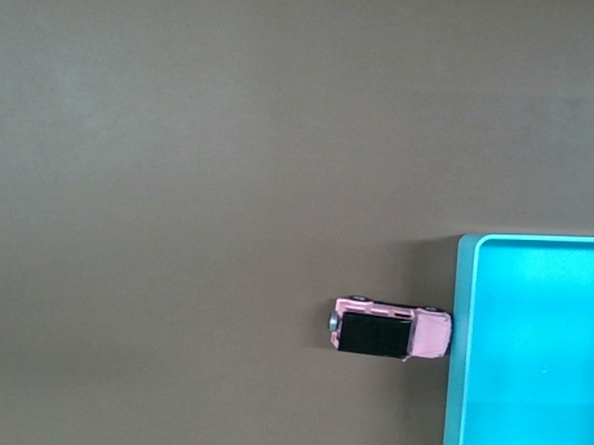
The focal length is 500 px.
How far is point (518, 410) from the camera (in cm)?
58.4
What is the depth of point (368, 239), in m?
0.533
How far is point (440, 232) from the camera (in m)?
0.535
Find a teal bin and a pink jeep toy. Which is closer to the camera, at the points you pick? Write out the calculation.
Teal bin: at (585, 337), depth: about 56.8 cm
Pink jeep toy: at (364, 326), depth: about 50.9 cm
Depths: 50.9 < 56.8
Answer: pink jeep toy
